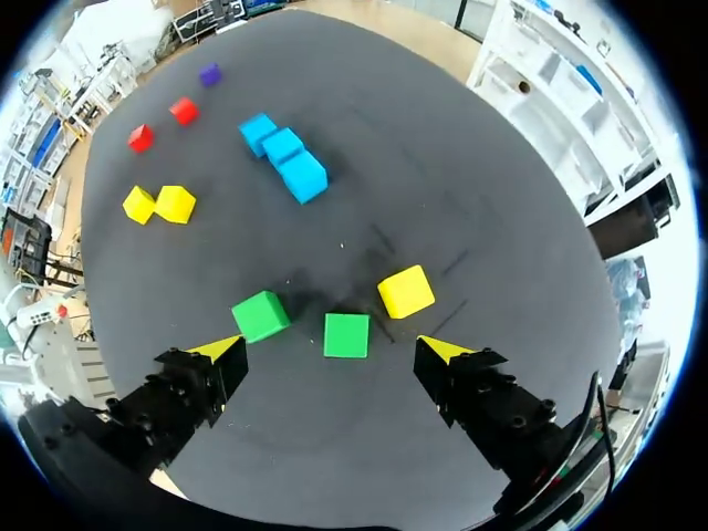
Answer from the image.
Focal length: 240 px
In this picture, how far from the camera is the spot at pixel (x=313, y=321)? Measure in cm. Just the number.
18.3
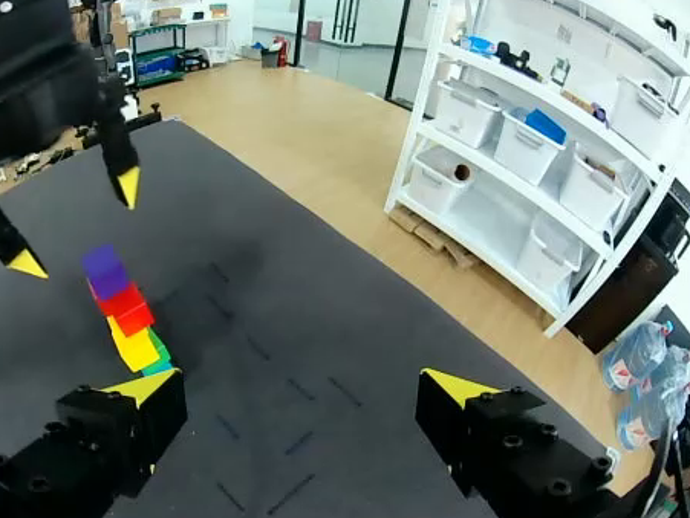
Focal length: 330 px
In this picture, how far from the camera is the spot at pixel (x=519, y=64)? Measure in cm. Just the number.
110.9
